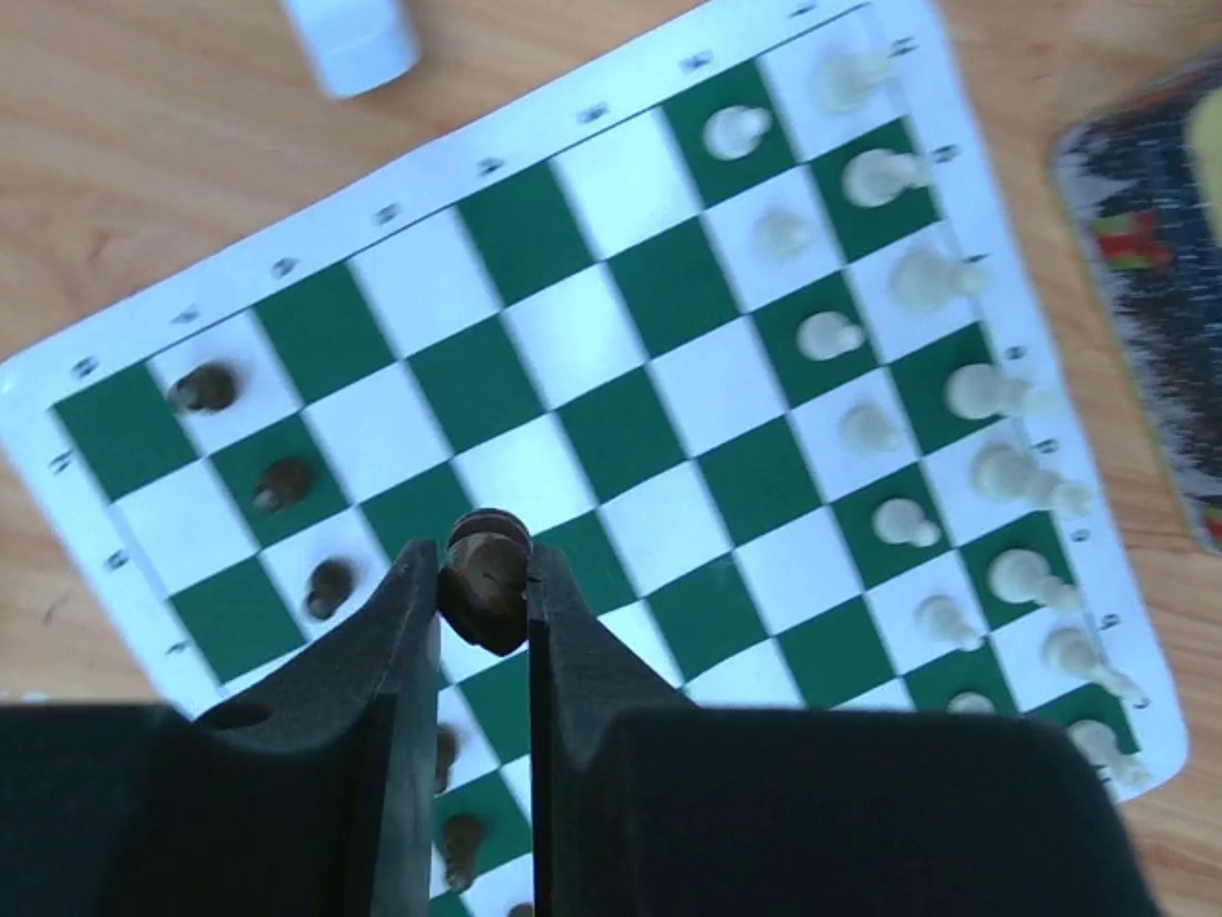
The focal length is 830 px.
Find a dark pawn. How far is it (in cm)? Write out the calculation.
Pixel: (207, 390)
Edge pixels: (172, 387), (235, 387)
Span in the image = 235 - 172 = 63 px
Actual span: about 1.9 cm
Depth = focal length * actual span / span in the image = 830 * 1.9 / 63 = 25.0 cm
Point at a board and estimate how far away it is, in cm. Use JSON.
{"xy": [499, 333], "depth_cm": 27.5}
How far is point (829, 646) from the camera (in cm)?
30.3
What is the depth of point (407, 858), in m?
0.084
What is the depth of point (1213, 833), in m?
0.328
